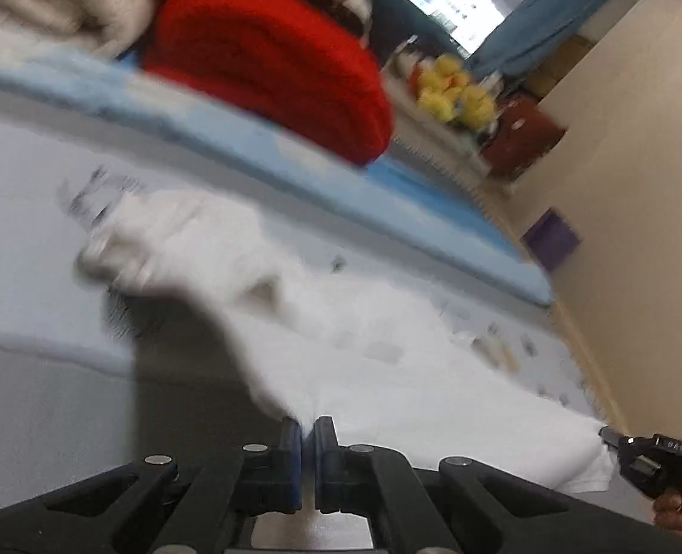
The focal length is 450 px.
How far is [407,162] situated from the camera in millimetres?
1398

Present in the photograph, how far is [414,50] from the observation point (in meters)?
1.963

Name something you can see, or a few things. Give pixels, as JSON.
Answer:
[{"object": "beige wall", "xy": [681, 157]}, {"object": "small white garment", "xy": [380, 351]}]

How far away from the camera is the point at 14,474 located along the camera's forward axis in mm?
211

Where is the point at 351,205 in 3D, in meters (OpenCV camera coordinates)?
(0.020, -0.136, 0.837)

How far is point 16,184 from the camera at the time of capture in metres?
0.369

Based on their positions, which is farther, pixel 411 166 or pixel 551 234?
pixel 551 234

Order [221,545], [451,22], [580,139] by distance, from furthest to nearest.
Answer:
[451,22] → [580,139] → [221,545]

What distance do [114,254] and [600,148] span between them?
6.632ft

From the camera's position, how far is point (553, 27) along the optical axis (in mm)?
1835

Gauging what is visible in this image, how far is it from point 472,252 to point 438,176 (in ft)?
1.653

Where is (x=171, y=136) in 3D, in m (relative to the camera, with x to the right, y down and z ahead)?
(-0.255, -0.221, 0.626)

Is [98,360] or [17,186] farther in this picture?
[17,186]

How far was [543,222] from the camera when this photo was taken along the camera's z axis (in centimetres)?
170.8

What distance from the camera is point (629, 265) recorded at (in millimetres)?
1526

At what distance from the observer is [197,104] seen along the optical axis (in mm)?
703

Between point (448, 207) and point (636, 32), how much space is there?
135.2 cm

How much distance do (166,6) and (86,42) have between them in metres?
0.163
